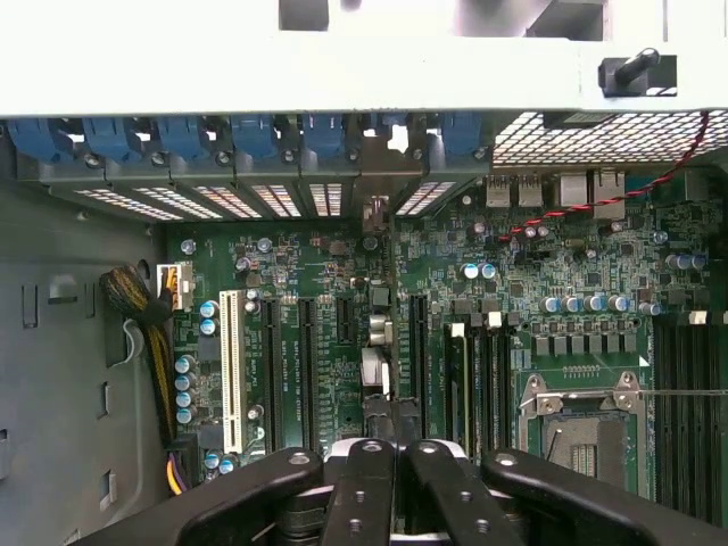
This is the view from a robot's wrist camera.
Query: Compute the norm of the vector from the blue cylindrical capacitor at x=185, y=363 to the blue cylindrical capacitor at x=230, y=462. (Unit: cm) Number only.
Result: 5.9
